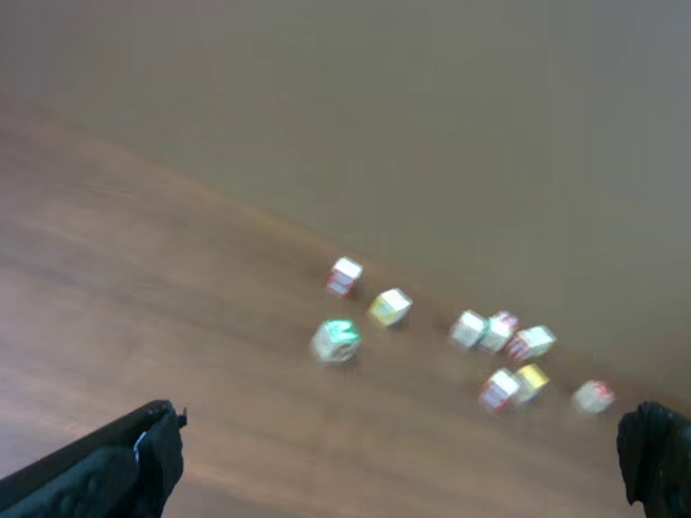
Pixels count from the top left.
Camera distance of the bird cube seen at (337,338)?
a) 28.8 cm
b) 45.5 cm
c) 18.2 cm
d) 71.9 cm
b)
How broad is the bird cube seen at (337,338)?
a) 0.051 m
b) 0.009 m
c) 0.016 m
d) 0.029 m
a)
